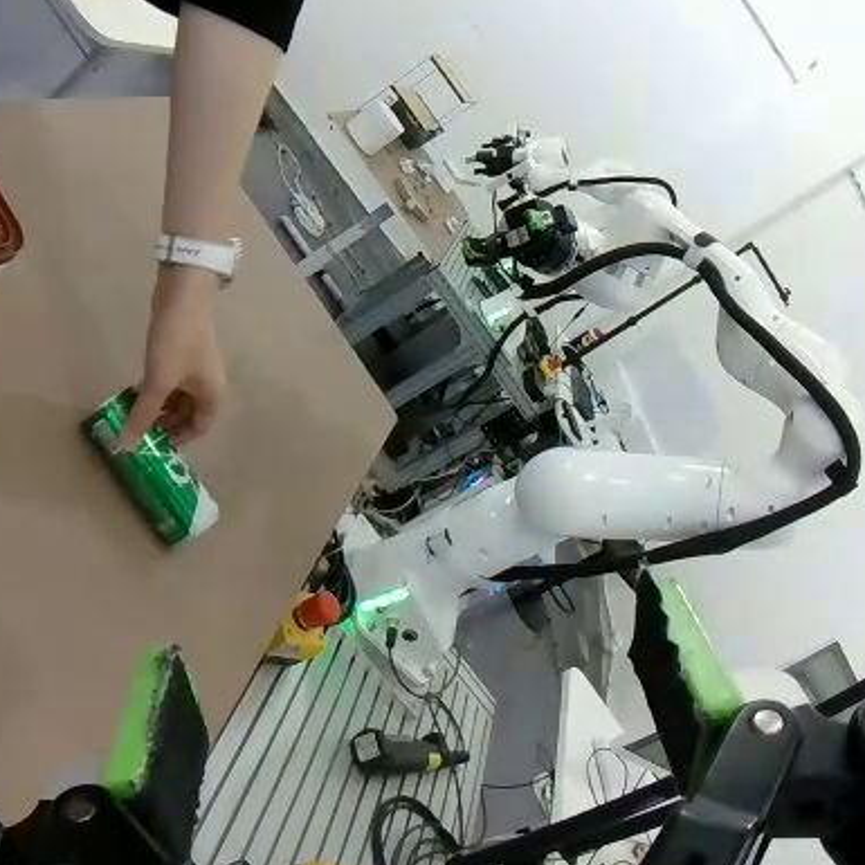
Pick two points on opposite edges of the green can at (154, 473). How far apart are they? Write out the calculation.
Physical size ≈ 13.2 cm
Opposite edges: (104, 402), (197, 535)
Size in pixels = √((197 - 104)² + (535 - 402)²) = 162 px
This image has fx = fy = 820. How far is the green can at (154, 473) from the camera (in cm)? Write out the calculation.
Distance = focal length · physical size / size in pixels = 820 · 13.2 / 162 = 66.8 cm
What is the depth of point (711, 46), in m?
3.866
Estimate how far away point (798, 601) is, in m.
3.346
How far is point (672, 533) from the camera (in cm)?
92.4
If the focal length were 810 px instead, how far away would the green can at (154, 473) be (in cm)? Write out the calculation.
Distance = focal length · physical size / size in pixels = 810 · 13.2 / 162 = 66.0 cm
